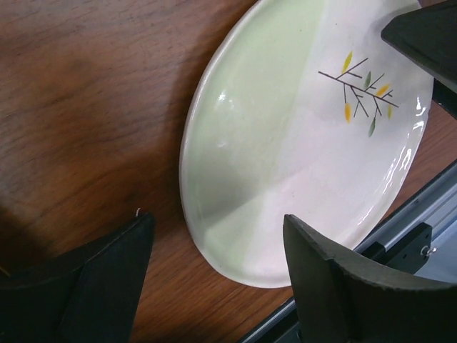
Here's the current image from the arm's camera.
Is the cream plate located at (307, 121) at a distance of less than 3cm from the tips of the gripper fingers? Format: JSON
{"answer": false}
